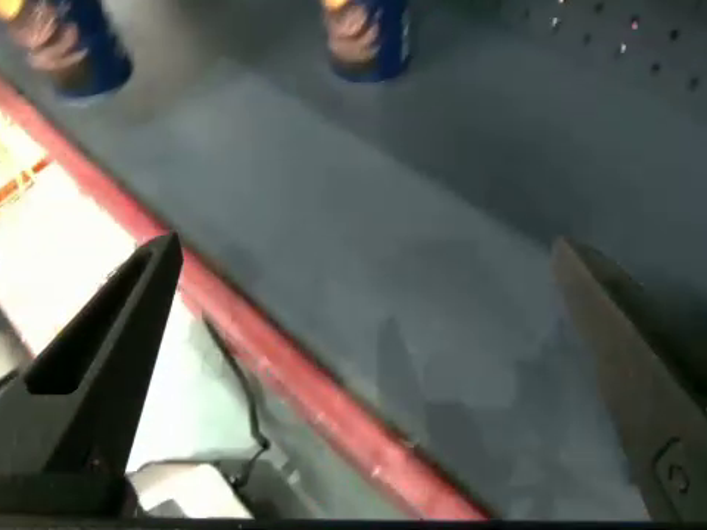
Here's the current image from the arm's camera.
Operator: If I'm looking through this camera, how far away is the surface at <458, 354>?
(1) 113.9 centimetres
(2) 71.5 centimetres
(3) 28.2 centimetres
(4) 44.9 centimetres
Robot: (3) 28.2 centimetres
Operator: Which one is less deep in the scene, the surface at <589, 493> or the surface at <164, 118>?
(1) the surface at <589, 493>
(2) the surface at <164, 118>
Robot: (1) the surface at <589, 493>
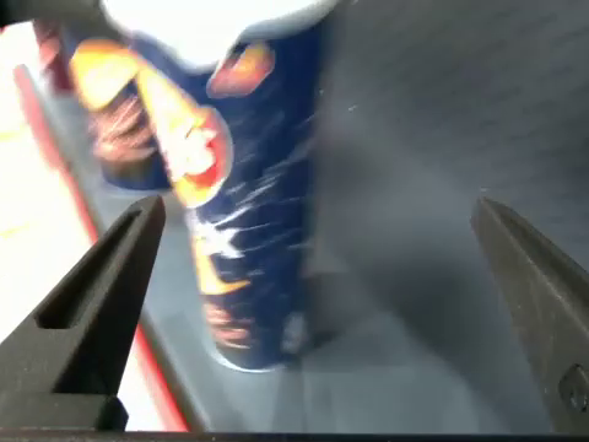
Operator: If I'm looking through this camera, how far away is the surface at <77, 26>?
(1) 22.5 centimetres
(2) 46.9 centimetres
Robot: (1) 22.5 centimetres
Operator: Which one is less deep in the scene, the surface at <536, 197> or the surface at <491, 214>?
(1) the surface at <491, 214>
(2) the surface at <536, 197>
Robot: (1) the surface at <491, 214>
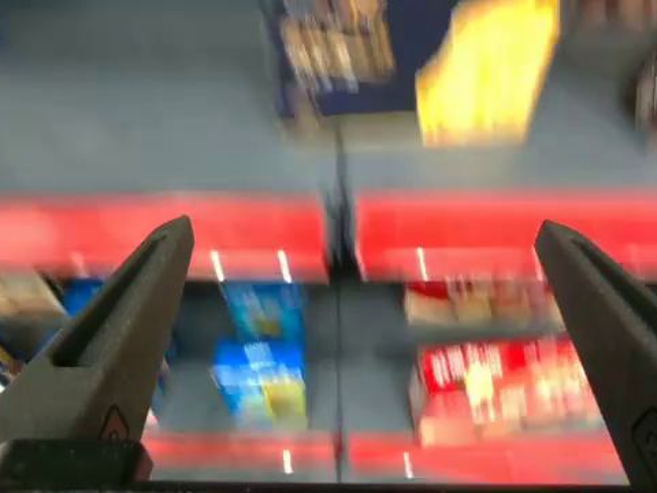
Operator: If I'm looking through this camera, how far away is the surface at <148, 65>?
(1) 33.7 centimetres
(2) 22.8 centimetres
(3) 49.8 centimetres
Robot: (1) 33.7 centimetres
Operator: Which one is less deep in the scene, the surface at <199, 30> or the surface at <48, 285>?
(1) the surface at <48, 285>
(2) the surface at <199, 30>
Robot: (2) the surface at <199, 30>
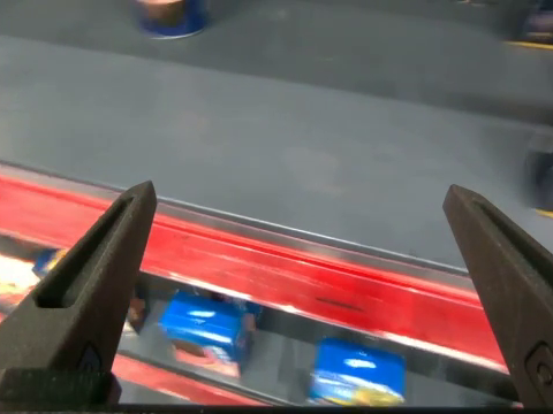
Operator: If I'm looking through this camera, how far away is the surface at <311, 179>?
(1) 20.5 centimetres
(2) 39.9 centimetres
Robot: (1) 20.5 centimetres
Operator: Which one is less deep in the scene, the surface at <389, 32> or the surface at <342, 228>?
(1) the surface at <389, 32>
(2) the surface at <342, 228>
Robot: (2) the surface at <342, 228>
